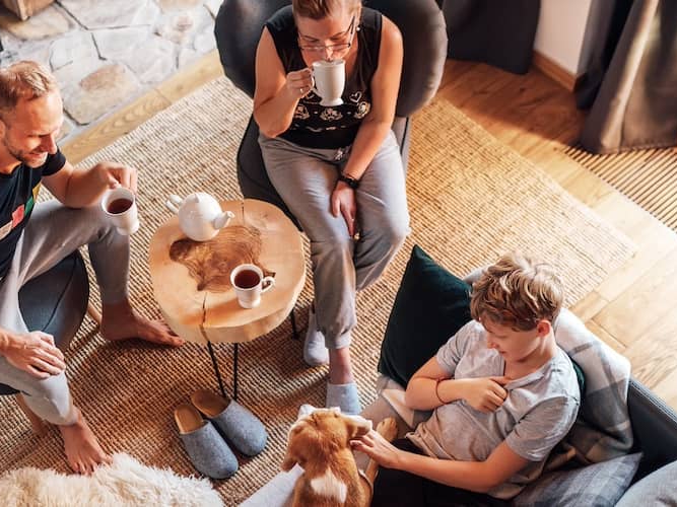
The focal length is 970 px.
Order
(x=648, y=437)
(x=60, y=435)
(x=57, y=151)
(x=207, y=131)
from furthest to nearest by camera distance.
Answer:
1. (x=207, y=131)
2. (x=60, y=435)
3. (x=57, y=151)
4. (x=648, y=437)

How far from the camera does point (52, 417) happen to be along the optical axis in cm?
226

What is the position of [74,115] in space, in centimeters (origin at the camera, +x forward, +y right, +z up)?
(321, -89, 47)

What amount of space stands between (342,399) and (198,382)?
0.40 metres

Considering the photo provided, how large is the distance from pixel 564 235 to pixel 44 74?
64.6 inches

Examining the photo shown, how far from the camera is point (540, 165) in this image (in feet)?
10.1

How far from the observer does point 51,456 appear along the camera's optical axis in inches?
95.7

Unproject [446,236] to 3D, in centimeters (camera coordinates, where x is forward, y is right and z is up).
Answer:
(289, 32, 5)

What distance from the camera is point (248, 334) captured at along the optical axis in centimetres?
211

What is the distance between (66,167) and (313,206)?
589 mm

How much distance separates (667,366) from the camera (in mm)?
2640

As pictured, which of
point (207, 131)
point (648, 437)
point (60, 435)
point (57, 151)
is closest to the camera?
point (648, 437)

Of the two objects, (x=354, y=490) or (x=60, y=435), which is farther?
(x=60, y=435)

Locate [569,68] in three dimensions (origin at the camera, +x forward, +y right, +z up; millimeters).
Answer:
(3235, 757, 608)

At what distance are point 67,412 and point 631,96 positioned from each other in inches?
75.1

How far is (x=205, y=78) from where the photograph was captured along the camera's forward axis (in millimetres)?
3314

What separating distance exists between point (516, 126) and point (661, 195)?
0.50m

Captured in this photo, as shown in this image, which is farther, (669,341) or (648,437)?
(669,341)

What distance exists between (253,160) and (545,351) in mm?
1052

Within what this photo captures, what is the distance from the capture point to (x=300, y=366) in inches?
102

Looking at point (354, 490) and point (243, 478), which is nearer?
point (354, 490)

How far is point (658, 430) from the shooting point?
1.74 meters

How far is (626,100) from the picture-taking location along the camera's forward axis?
9.85ft
